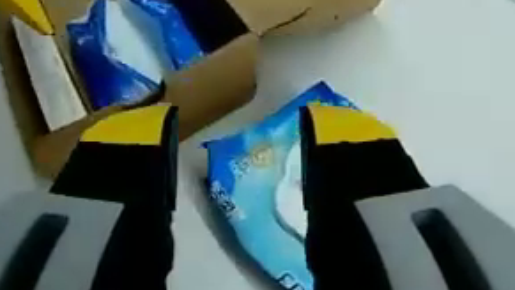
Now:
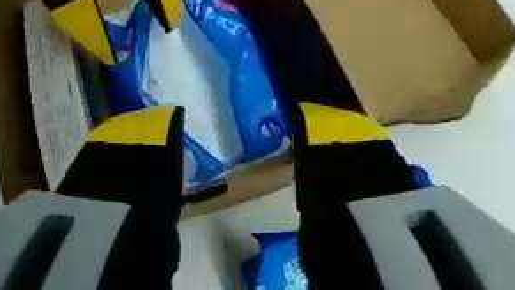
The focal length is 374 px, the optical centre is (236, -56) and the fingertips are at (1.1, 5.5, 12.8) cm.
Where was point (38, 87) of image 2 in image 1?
[31, 64]
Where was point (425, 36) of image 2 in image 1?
out of view
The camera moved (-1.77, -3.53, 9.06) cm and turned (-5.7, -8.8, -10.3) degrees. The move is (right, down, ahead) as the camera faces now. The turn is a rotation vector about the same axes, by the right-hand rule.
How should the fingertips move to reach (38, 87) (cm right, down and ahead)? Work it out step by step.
In image 1: (31, 64)
Lens distortion: too large to triangulate
Depth: about 16.0 cm
Right of the camera: about -10.1 cm
Down from the camera: about 7.3 cm
From the fingertips = (right, down, depth) - fingertips = (-10.1, 7.3, 16.0) - (1.1, 5.5, 12.8) = (-11.2, 1.8, 3.2) cm
Between the fingers? no
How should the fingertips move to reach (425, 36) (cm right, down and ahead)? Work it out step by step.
In image 1: out of view, so can't triangulate
Depth: about 20.7 cm
Right of the camera: about 11.8 cm
Down from the camera: about 5.7 cm
From the fingertips = (right, down, depth) - fingertips = (11.8, 5.7, 20.7) - (1.1, 5.5, 12.8) = (10.7, 0.2, 7.9) cm
Between the fingers? no
